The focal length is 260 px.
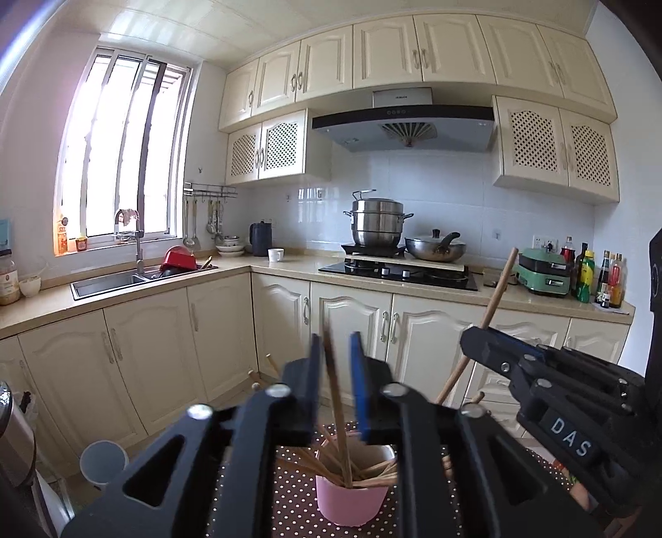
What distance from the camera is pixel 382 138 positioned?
1330mm

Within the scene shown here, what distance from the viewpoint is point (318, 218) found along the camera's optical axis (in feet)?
6.294

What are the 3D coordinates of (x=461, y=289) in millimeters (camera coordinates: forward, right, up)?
(1002, 552, -53)

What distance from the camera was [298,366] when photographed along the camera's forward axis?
0.096 meters

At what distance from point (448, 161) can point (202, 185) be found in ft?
5.801

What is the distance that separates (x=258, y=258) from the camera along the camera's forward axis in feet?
5.610

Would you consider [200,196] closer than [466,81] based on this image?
No

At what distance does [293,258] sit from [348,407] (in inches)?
40.43

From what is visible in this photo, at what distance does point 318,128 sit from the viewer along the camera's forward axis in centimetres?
120.9

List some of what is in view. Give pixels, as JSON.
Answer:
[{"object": "dark chopstick", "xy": [337, 418]}, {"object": "polka-dot tabletop", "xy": [290, 509]}]

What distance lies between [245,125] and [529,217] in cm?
211.2

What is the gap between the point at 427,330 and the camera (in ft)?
3.377

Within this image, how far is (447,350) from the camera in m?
1.000

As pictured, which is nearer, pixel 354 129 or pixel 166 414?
pixel 166 414

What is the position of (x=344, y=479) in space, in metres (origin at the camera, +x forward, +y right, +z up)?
(0.180, 0.009, -0.187)

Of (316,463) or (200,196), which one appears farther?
(200,196)

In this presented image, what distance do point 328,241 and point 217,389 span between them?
4.247 feet

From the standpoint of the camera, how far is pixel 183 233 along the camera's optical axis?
5.288 feet
